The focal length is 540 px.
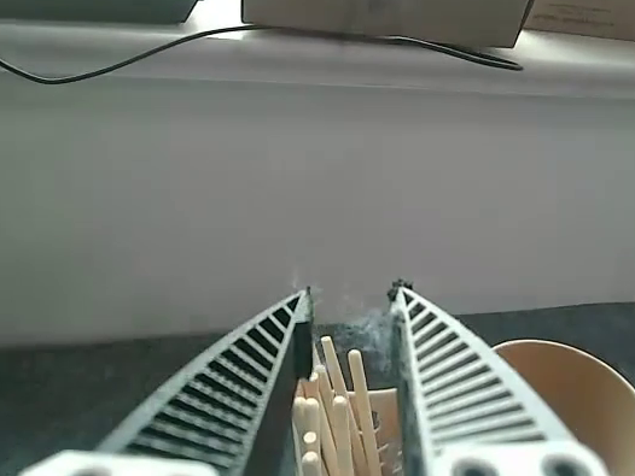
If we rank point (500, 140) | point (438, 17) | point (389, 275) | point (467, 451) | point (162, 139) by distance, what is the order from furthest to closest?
point (389, 275) → point (500, 140) → point (162, 139) → point (438, 17) → point (467, 451)

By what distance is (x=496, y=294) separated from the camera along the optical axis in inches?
21.24

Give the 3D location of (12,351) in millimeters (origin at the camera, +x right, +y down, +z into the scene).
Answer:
(-248, 92, 462)

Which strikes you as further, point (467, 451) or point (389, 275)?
point (389, 275)

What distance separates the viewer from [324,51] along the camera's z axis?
355 mm

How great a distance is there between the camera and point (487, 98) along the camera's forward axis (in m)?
0.414

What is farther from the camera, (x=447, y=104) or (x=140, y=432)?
(x=447, y=104)

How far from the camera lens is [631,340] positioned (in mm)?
535

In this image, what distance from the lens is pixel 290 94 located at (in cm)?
39.0

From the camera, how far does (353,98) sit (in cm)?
39.9

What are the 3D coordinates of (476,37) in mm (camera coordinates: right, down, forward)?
(104, -132, 350)

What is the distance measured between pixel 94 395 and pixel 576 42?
0.462 metres

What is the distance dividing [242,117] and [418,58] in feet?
0.432

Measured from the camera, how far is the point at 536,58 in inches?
14.59

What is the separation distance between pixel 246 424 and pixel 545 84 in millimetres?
373

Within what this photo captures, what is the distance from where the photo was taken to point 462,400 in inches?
3.25

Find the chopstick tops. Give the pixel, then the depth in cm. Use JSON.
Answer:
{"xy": [333, 424], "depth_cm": 22.2}

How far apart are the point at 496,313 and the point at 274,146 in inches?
11.76
